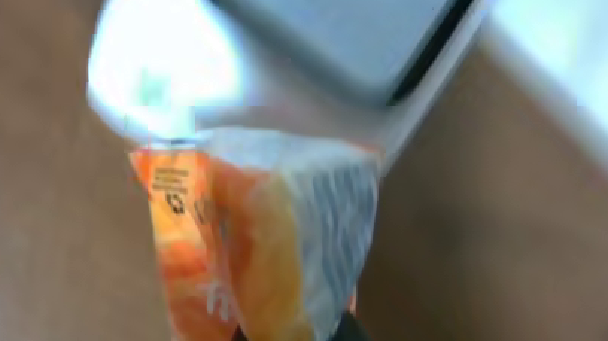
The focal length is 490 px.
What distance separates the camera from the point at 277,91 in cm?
13.7

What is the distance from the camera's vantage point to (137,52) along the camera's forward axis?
129 millimetres

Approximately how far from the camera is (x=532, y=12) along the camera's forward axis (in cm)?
27.3

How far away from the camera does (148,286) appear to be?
0.558 ft

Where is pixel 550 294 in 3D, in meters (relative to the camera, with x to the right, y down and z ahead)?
(0.133, 0.067, 0.263)

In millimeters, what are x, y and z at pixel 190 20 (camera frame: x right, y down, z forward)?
(-30, -40, 127)

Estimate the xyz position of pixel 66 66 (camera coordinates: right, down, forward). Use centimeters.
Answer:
(-8.4, -3.7, 16.7)

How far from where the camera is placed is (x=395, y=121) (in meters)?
0.146

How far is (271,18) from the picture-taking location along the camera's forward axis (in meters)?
0.132

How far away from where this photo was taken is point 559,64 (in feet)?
0.924

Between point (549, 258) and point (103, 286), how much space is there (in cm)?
22.7

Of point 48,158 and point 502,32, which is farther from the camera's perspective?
point 502,32

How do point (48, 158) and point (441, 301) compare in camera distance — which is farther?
point (441, 301)

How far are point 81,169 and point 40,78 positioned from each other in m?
0.034

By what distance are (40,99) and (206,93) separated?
2.66 inches

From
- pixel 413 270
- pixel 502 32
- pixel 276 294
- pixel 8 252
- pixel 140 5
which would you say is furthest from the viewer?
pixel 502 32

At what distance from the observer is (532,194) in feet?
0.875

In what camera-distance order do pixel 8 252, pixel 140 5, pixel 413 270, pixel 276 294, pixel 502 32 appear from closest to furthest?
pixel 276 294, pixel 140 5, pixel 8 252, pixel 413 270, pixel 502 32

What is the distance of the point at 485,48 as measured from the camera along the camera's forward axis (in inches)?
10.41

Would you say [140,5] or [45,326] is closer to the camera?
[140,5]

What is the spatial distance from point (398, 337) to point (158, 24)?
0.542ft

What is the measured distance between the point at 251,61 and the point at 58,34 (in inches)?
3.20
